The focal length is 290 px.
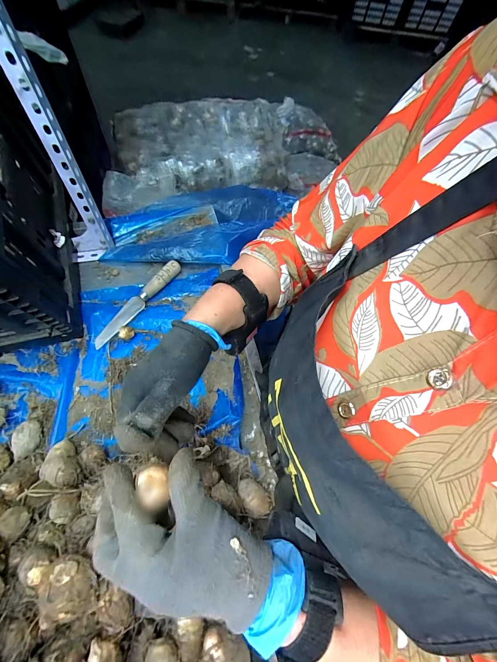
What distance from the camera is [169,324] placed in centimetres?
52.4

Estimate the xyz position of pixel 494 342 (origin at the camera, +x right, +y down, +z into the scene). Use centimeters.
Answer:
(11.4, 0.5, 13.6)

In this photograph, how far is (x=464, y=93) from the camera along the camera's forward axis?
15.3 cm

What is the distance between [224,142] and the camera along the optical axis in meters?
1.037

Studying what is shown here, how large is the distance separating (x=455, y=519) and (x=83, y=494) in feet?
1.232

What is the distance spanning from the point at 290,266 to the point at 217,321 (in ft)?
0.340

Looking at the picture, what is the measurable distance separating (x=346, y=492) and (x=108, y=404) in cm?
39.2

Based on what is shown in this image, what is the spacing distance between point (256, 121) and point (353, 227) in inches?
40.56

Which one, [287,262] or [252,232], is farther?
[252,232]

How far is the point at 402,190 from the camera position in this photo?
181 millimetres

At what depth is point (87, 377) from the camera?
18.86 inches

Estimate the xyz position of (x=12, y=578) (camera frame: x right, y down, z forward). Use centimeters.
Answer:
(-24.5, 25.7, 30.2)

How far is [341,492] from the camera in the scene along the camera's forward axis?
0.178 metres

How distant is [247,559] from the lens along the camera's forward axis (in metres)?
0.206

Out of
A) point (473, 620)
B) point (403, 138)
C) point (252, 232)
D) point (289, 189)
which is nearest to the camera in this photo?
point (473, 620)

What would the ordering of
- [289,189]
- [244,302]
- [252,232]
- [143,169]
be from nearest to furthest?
[244,302] < [252,232] < [143,169] < [289,189]

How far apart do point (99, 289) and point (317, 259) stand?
423 mm

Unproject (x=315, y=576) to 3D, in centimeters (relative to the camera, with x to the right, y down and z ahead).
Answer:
(5.2, 18.9, 22.5)

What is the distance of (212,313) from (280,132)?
1085 millimetres

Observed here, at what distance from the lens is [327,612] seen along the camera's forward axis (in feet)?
0.681

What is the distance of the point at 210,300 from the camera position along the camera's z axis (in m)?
0.296

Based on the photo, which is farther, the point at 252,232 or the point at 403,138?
the point at 252,232

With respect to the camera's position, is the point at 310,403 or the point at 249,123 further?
the point at 249,123
